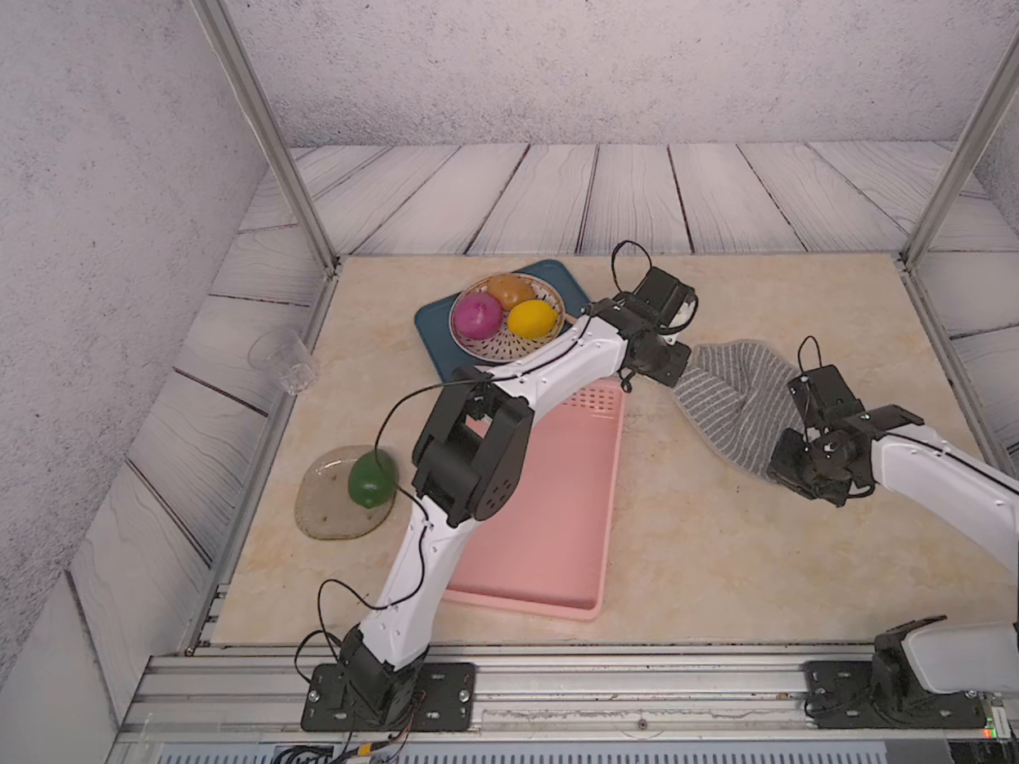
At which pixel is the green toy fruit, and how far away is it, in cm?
(372, 479), 87.3 cm
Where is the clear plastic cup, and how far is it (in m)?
(282, 352), 1.048 m
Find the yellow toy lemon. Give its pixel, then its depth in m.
(534, 318), 1.080 m
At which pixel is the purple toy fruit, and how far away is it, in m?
(476, 315), 1.057 m
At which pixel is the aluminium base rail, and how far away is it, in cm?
(455, 692), 74.6 cm
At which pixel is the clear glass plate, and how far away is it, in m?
(326, 507), 0.895 m
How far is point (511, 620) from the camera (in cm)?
80.4
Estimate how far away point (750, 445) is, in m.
0.935
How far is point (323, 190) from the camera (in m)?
1.153
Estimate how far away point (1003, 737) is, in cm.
71.1
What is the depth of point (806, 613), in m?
0.812
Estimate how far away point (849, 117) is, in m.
1.044
